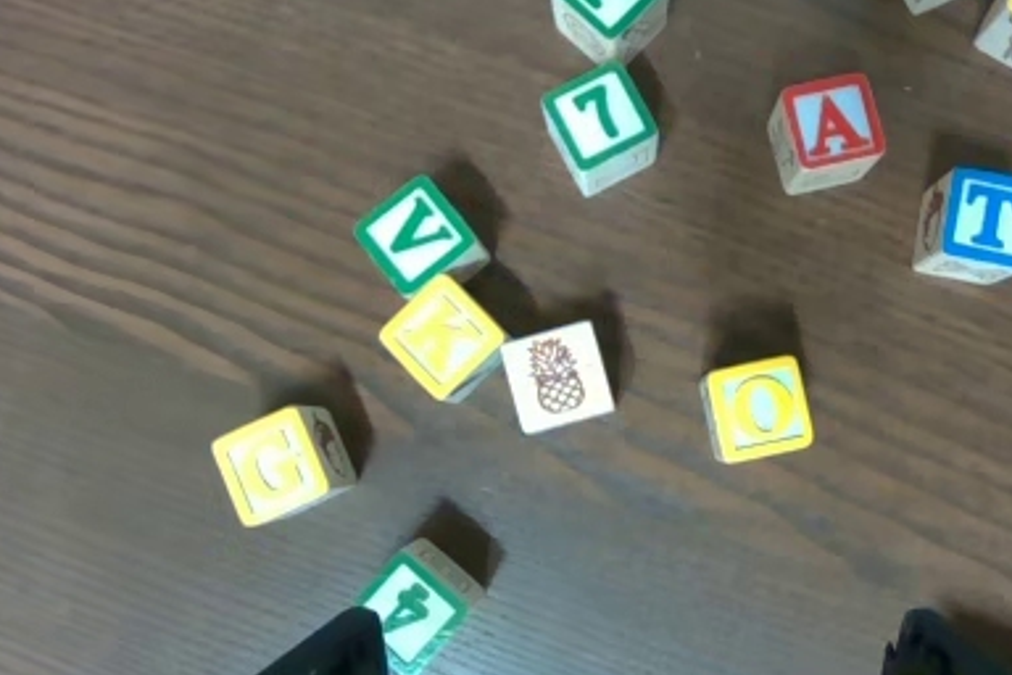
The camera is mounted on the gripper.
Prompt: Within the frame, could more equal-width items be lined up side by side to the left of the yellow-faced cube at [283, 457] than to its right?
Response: no

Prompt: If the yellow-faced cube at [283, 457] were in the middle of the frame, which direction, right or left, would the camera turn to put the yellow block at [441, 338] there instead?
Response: right

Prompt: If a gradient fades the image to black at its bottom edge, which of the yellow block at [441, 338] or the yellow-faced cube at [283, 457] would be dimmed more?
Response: the yellow-faced cube

